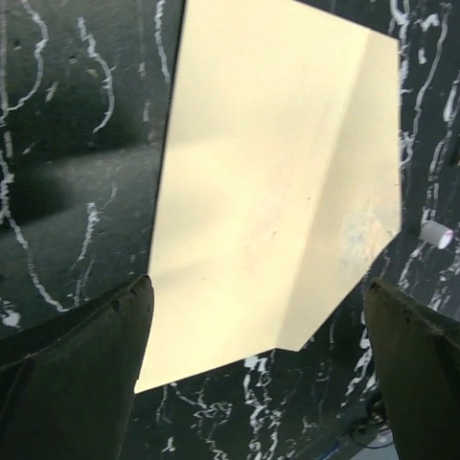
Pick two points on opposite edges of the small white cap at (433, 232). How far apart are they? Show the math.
Real size ≈ 2.9 cm
Edge pixels: (422, 227), (451, 241)
Apparent size = √((451 − 422)² + (241 − 227)²) = 32 px
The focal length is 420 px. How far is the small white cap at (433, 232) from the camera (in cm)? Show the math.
Depth = focal length × real size / apparent size = 420 × 2.9 / 32 = 38.1 cm
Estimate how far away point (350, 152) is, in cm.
26.6
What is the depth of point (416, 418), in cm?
10.0
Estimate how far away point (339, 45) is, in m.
0.22
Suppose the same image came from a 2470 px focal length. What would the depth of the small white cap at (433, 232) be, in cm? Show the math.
Depth = focal length × real size / apparent size = 2470 × 2.9 / 32 = 223.8 cm
